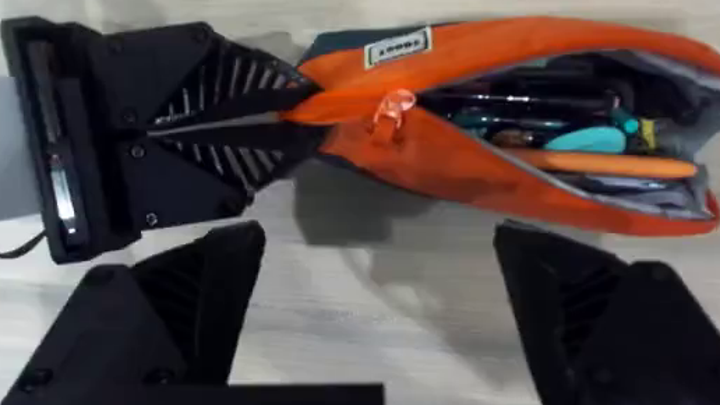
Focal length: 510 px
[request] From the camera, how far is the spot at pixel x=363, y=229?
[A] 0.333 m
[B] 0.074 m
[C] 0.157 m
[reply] A
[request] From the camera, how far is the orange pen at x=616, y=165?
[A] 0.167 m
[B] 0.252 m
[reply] B
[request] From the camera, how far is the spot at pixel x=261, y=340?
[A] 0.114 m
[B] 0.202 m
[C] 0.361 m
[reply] C
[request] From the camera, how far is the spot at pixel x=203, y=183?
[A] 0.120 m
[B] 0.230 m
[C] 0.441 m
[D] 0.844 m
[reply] B
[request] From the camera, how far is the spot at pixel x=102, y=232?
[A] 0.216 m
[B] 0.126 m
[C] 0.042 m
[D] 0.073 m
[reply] A
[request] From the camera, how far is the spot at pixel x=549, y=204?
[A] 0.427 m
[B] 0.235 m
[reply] B
